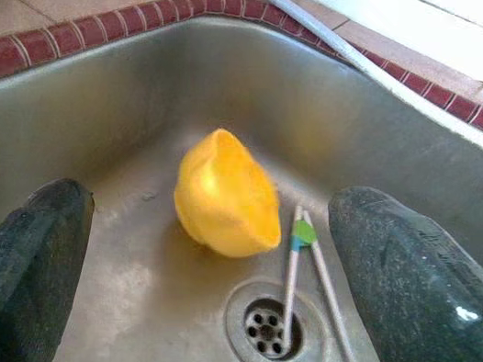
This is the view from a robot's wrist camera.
### Tell me if the yellow plastic cup would slide into a 8 cm opening without touching the sides. (Y/N)
N.

### Work out how far the drain at column 254, row 315 is from the camera's viewpoint. (in cm) Roughly is fine.
~31 cm.

### Tell me how far it is between the drain at column 254, row 315 and the yellow plastic cup at column 225, row 197. (in cm) Roughly is fine.
~11 cm.

